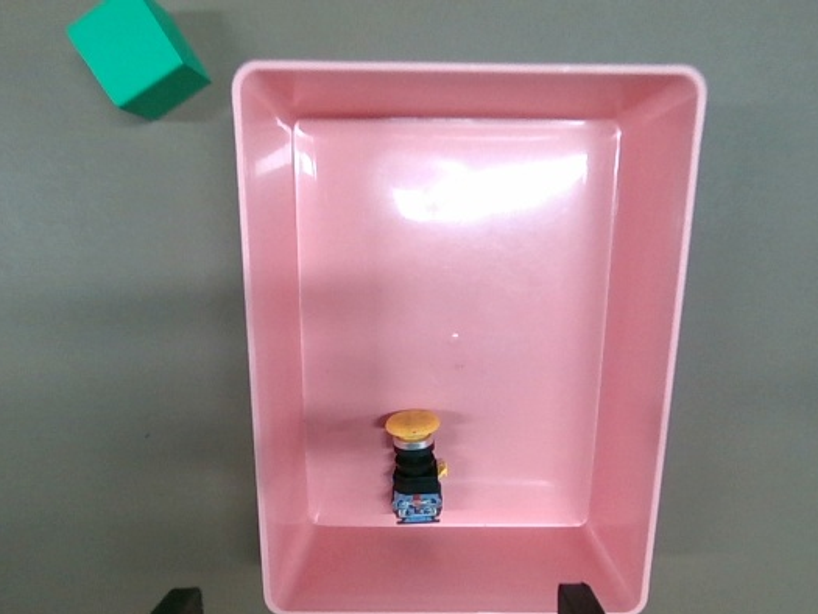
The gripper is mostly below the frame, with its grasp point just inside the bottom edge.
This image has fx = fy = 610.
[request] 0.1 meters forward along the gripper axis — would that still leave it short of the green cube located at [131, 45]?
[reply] yes
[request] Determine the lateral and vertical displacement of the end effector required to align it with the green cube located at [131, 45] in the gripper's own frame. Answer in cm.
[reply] left: 15 centimeters and up: 23 centimeters
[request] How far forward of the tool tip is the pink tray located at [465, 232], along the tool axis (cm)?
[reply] approximately 27 centimeters
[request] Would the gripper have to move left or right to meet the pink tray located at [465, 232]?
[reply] right
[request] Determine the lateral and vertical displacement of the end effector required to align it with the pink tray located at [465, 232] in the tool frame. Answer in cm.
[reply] right: 4 centimeters and up: 13 centimeters
